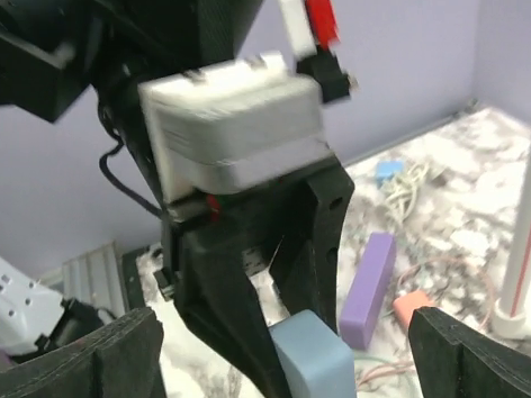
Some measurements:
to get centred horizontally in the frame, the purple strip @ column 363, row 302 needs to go left.
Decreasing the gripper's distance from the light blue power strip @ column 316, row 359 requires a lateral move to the right.
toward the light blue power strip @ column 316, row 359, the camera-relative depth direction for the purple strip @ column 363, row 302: closer
